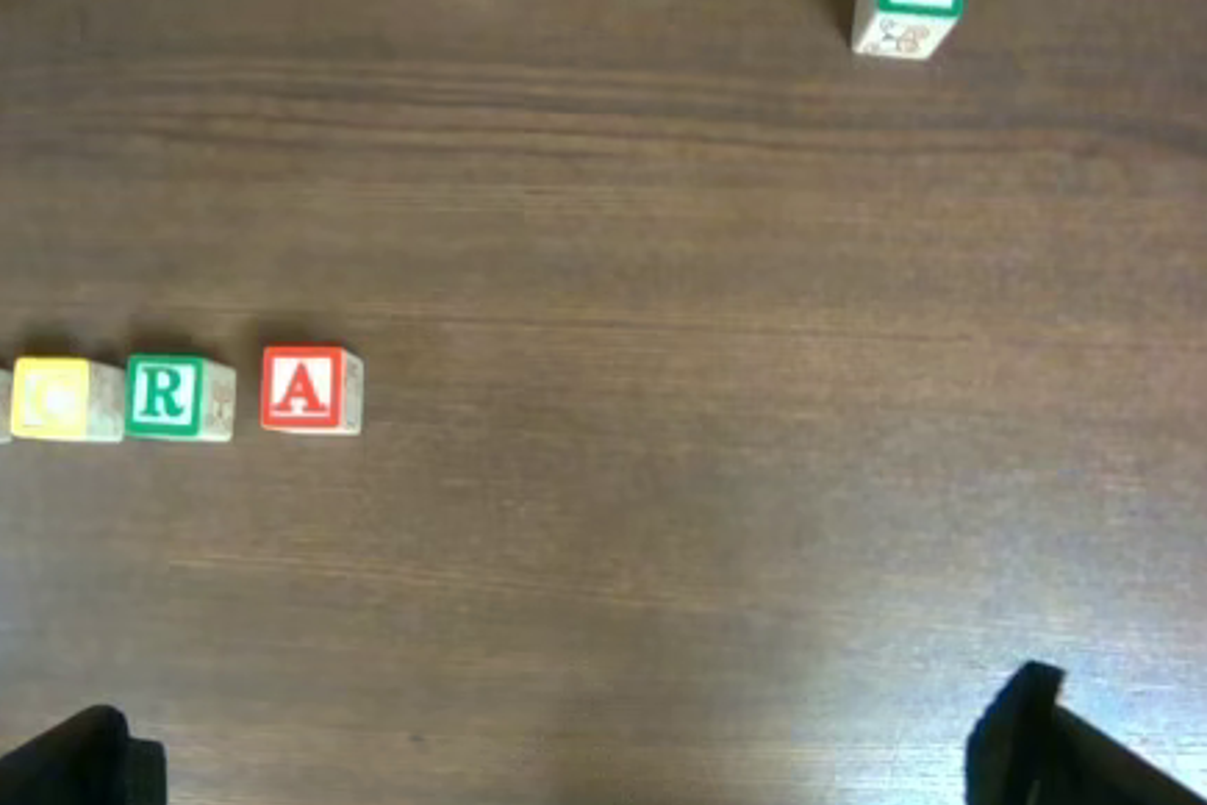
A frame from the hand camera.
> Based on this photo, what's the distance between the cube at (181,384) and the yellow block at (54,381)? [mm] Answer in JSON.
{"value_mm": 51}
> Could you tell me whether the yellow block at (54,381) would fit into a gap 61 mm wide? Answer in JSON.
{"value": true}
> Could you tell me whether the cube at (181,384) would fit into a gap 58 mm wide? Answer in JSON.
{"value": true}
> How far back from the lens is the yellow block at (54,381)? [mm] Answer in JSON.
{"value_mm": 341}
